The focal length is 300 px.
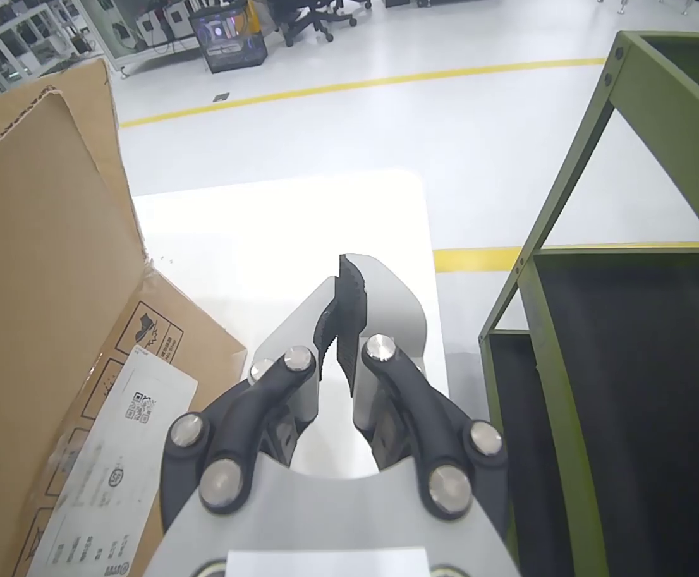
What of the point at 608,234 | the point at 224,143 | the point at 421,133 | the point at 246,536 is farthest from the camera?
the point at 224,143

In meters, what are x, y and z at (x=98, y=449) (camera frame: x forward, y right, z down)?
(0.159, -0.140, 0.090)

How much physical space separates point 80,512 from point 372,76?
7.787 ft

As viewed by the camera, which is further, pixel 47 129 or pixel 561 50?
pixel 561 50

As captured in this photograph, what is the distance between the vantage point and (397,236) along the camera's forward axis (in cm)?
38.1

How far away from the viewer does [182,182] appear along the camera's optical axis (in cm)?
162.9

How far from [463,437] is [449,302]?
963 mm

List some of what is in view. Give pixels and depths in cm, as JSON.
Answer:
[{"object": "green cart", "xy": [566, 428], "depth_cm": 38.0}, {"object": "white shipping label", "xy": [107, 462], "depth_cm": 16.4}]

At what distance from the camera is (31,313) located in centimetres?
10.7

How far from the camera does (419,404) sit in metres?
0.076

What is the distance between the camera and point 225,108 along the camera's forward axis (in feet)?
6.665

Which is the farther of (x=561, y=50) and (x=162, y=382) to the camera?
(x=561, y=50)

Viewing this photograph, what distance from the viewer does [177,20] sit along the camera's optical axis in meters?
2.473

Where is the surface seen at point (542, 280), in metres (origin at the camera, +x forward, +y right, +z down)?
(0.509, 0.322, -0.011)

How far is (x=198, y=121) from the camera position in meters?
1.994

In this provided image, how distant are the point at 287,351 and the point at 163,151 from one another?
228.8 cm

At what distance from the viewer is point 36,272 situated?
4.09 inches

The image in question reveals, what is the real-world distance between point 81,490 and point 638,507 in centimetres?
55.6
